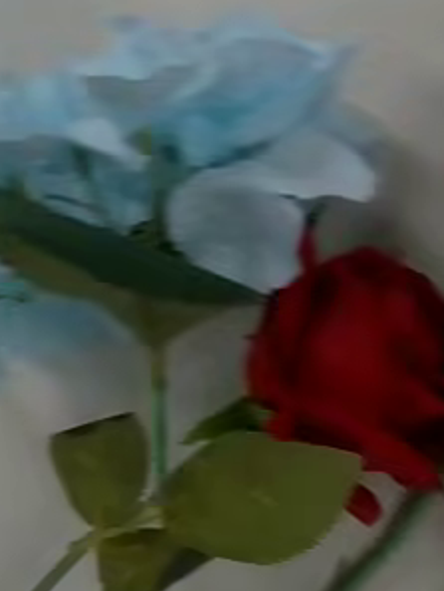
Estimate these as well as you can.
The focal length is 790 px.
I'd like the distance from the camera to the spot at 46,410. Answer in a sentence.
Its depth is about 326 mm.
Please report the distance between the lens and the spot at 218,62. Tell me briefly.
Somewhere near 208 mm.
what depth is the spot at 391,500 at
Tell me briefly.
Depth: 267 mm.
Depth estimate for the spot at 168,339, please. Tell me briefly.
Maybe 255 mm.
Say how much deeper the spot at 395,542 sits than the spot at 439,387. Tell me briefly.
Around 44 mm, I think.
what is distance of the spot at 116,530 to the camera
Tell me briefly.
Around 246 mm.
